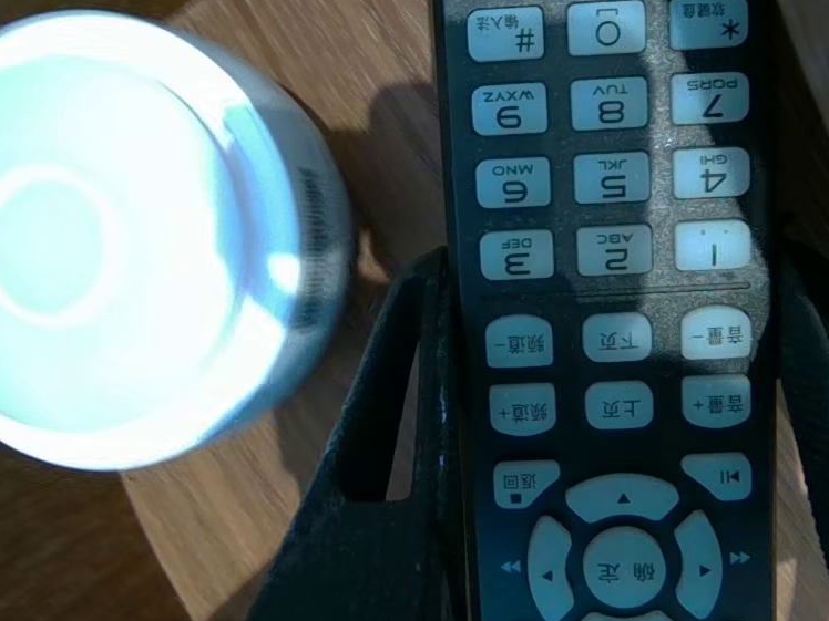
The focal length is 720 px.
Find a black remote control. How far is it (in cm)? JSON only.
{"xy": [603, 22], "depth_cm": 9.6}
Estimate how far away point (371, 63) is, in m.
0.176
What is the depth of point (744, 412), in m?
0.102
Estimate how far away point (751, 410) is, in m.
0.102
